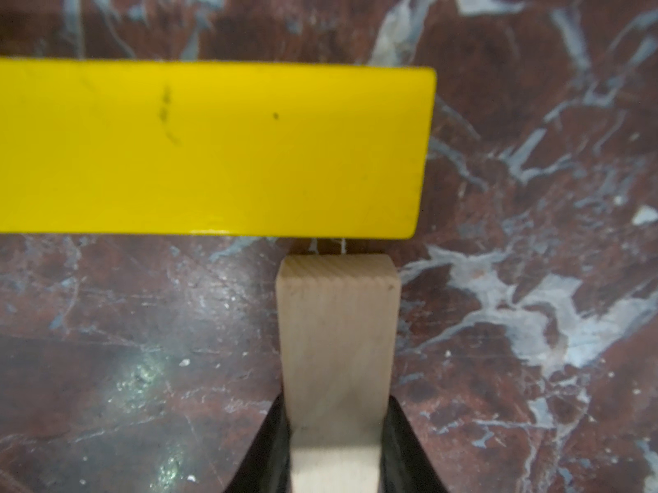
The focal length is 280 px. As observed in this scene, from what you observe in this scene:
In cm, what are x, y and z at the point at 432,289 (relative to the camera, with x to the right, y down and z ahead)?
(3.0, 1.2, 8.1)

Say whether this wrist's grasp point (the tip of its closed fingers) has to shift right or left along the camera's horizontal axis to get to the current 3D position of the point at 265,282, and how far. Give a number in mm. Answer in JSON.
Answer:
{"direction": "left", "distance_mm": 21}

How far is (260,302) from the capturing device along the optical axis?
0.082 meters

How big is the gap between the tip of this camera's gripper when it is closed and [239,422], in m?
0.037

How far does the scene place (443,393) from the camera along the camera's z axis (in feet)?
0.317

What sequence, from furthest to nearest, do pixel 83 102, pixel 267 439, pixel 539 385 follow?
pixel 539 385 → pixel 267 439 → pixel 83 102

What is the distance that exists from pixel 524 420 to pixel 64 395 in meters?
0.165

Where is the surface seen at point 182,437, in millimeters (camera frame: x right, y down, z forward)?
(-55, 67, 105)

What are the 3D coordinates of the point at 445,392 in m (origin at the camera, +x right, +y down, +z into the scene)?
(0.041, 0.048, 0.096)

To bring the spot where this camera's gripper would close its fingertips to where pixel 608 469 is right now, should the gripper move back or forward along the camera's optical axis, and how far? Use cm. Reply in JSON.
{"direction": "forward", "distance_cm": 1.8}

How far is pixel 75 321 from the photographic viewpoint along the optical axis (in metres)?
0.085

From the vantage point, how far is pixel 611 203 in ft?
0.234

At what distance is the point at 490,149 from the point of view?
0.218 feet

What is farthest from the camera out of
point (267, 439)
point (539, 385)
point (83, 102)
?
point (539, 385)

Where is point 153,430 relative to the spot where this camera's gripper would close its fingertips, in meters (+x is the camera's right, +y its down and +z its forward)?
(-0.067, 0.012, 0.008)

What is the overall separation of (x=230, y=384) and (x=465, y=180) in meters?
0.093

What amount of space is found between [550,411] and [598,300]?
0.045 metres

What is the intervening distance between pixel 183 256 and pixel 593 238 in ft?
0.370

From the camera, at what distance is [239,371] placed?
3.63 inches

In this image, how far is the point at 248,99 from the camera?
4.9 cm

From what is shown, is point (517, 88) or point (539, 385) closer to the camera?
point (517, 88)

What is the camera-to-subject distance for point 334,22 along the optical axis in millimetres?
57

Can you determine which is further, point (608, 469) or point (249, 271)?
point (608, 469)

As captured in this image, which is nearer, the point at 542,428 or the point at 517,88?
the point at 517,88

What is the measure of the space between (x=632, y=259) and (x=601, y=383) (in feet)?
0.150

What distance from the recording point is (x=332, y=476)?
88 mm
